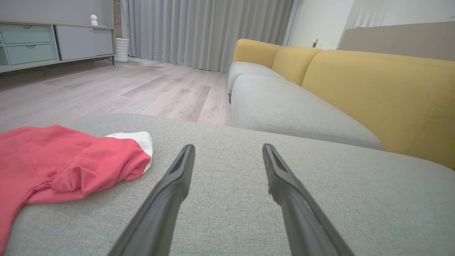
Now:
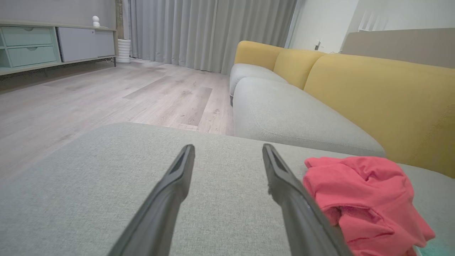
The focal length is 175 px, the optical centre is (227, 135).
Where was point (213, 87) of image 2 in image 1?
[211, 85]
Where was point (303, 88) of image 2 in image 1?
[300, 84]
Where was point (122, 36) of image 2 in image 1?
[120, 35]
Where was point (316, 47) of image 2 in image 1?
[314, 44]
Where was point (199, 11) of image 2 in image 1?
[197, 10]
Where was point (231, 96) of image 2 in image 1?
[229, 94]
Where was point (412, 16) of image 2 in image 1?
[408, 12]
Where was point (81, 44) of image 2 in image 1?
[79, 42]
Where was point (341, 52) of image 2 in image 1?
[338, 48]
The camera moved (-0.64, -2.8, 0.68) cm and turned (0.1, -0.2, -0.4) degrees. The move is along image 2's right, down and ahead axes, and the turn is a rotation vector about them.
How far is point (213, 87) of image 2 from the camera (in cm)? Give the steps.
Same point in image 1: (211, 85)
Lens distortion: small
With the camera's turn undone = (211, 85) rotated by (-0.1, 0.2, 0.4) degrees = (212, 85)
Parallax in y = 85 - 87 = -2 px, too small to triangulate
Estimated depth: about 235.8 cm
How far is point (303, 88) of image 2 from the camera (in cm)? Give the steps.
Same point in image 1: (300, 84)
Lens distortion: small
With the camera's turn undone = (300, 84) rotated by (-0.1, 0.2, 0.4) degrees = (301, 85)
Parallax in y = 85 - 88 = -3 px, too small to triangulate
Estimated depth: about 163.8 cm
